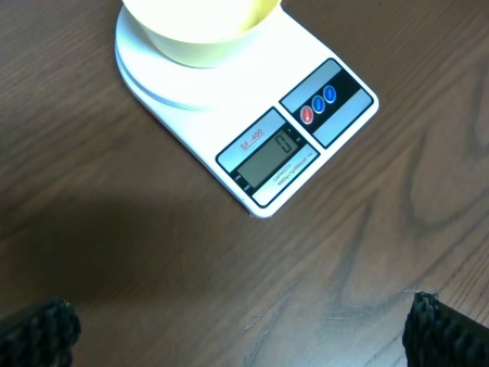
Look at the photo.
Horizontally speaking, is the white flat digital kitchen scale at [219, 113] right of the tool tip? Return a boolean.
False
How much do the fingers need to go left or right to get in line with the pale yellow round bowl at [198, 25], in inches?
left by 1.4
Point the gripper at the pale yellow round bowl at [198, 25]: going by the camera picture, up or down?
up
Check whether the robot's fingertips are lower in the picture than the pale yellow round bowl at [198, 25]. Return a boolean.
True
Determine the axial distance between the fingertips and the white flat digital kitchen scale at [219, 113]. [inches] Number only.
8.3
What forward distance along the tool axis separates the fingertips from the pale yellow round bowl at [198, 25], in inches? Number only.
9.3
